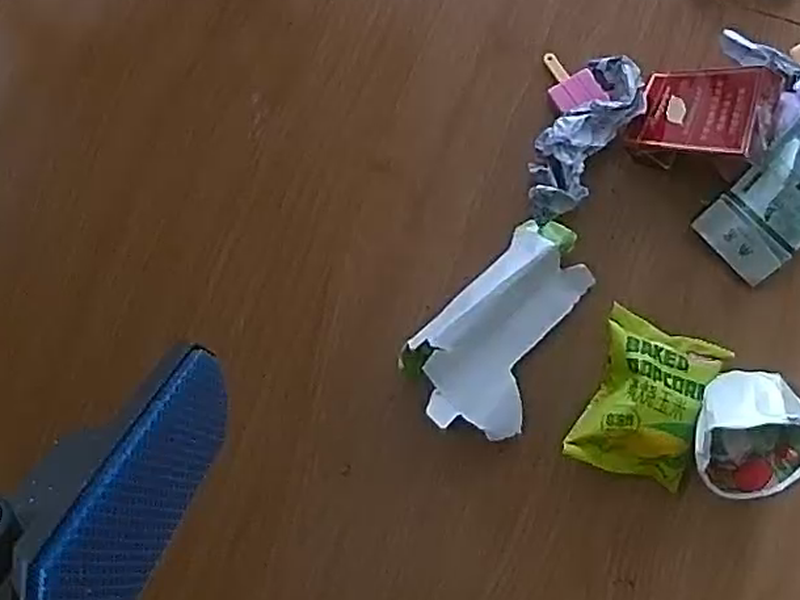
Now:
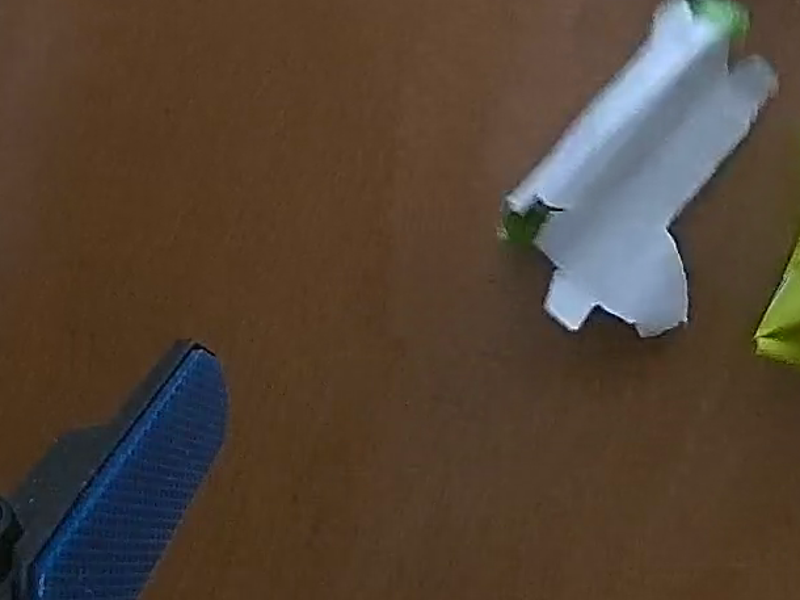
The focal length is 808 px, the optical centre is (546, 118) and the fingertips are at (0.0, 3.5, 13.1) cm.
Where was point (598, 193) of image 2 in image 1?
[466, 342]
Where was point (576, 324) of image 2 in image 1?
[445, 426]
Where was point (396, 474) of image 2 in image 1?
[311, 524]
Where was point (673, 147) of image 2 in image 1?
[518, 317]
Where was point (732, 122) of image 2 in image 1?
[559, 304]
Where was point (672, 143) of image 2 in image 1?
[517, 315]
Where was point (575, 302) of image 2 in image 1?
[445, 411]
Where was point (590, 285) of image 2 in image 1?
[457, 402]
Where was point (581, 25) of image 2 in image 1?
[468, 233]
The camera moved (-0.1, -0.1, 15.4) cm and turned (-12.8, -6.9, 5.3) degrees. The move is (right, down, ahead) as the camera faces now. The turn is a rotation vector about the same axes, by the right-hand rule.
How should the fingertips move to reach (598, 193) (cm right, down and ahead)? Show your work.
Same point in image 1: (466, 342)
Lens distortion: too large to triangulate
Depth: about 28.4 cm
Right of the camera = (x - centre x) * depth / focal length = (598 - 546) * 28.4 / 808 = 1.8 cm
Down from the camera = (y - centre y) * depth / focal length = (193 - 118) * 28.4 / 808 = 2.6 cm
From the fingertips = (right, down, depth) - fingertips = (1.8, 2.6, 28.4) - (0.0, 3.5, 13.1) = (1.8, -0.9, 15.3) cm
Would closing now pinch that exact spot? no
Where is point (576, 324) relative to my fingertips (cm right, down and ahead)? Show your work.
Same point in image 1: (445, 426)
Lens distortion: too large to triangulate
Depth: about 27.8 cm
Right of the camera: about 1.1 cm
Down from the camera: about 7.3 cm
From the fingertips = (right, down, depth) - fingertips = (1.1, 7.3, 27.8) - (0.0, 3.5, 13.1) = (1.1, 3.8, 14.7) cm
Would closing now pinch that exact spot? no
